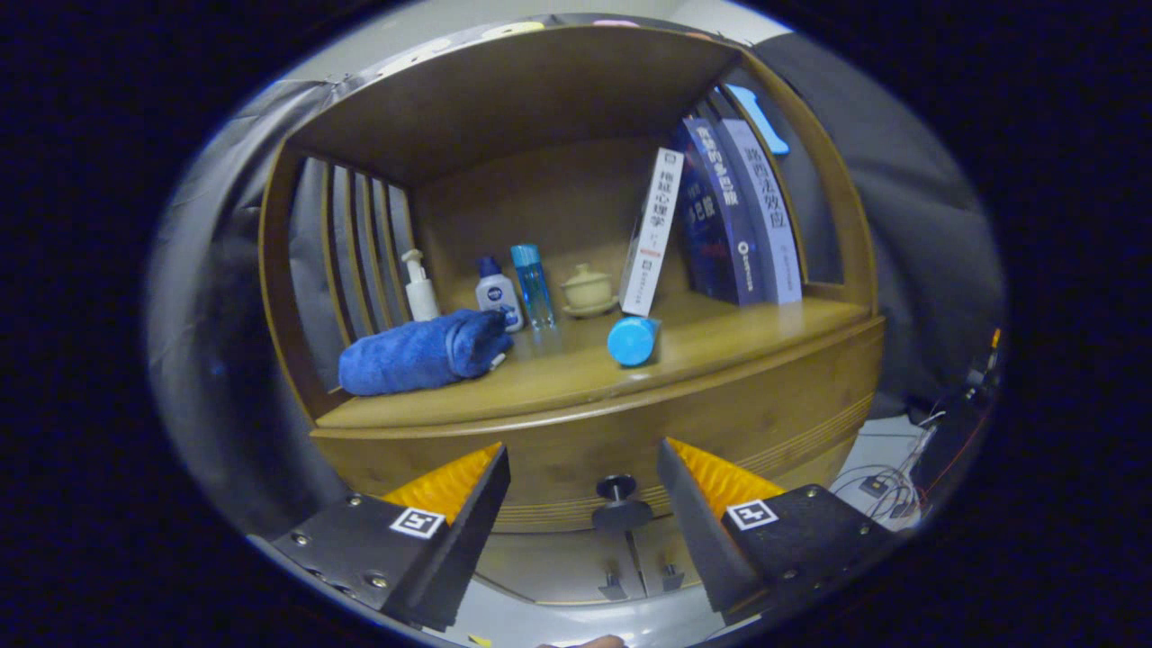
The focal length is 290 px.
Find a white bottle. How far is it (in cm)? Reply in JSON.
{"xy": [497, 297], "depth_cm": 43.1}
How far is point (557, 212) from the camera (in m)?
0.471
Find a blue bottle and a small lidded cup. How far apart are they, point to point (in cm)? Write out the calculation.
Blue bottle: pixel (533, 283), depth ≈ 41.7 cm
Small lidded cup: pixel (589, 291), depth ≈ 39.7 cm
Offset in the image plane ≈ 8.2 cm
Depth offset = 41.7 - 39.7 = 2.0 cm
Distance = sqrt(offset in the image plane^2 + depth offset^2) = sqrt(8.2^2 + 2.0^2) = 8.4 cm
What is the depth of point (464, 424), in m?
0.173
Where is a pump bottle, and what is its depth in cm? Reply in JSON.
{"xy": [418, 288], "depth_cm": 39.4}
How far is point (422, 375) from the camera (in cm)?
22.5
